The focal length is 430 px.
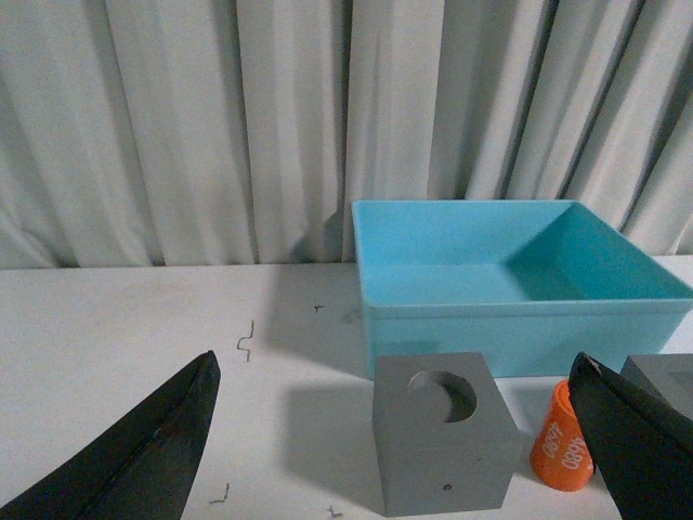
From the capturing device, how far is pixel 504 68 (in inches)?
19.58

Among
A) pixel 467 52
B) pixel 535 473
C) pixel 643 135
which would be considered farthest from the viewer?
pixel 643 135

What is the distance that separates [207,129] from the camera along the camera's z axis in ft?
1.70

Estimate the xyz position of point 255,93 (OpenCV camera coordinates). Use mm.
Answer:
(-103, -196, 488)

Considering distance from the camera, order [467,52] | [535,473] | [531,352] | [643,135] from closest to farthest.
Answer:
1. [535,473]
2. [531,352]
3. [467,52]
4. [643,135]

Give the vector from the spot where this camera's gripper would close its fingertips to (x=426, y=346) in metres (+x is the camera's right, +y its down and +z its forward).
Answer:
(0.066, 0.053, 0.304)

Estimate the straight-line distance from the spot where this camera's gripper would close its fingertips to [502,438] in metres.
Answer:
0.23

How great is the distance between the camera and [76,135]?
504 mm

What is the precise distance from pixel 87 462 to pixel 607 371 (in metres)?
0.10

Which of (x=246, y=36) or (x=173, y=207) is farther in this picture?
(x=173, y=207)

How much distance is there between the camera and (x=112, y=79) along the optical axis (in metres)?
0.49

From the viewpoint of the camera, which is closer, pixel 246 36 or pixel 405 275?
pixel 246 36

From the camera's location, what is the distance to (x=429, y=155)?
1.796ft

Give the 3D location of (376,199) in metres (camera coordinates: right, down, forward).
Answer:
(0.040, -0.088, 0.575)

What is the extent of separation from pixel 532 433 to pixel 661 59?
18.12 inches

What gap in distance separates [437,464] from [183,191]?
1.464 ft

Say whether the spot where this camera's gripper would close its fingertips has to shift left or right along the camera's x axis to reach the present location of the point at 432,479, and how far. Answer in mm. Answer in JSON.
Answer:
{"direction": "right", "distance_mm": 51}

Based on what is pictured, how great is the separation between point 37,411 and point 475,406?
39.8 cm

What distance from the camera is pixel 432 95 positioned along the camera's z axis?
502 mm

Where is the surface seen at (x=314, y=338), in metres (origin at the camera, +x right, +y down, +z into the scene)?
(-0.036, 0.082, 0.494)

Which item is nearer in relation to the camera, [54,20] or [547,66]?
[54,20]

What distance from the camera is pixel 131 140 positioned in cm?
52.9

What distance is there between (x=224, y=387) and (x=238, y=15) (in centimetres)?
38.0

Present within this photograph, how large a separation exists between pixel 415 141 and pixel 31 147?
0.46 metres

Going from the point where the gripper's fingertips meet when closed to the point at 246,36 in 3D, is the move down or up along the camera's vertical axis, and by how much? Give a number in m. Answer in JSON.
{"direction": "up", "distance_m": 0.265}

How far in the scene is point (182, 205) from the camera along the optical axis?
1.865 feet

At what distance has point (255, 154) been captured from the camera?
52.8 centimetres
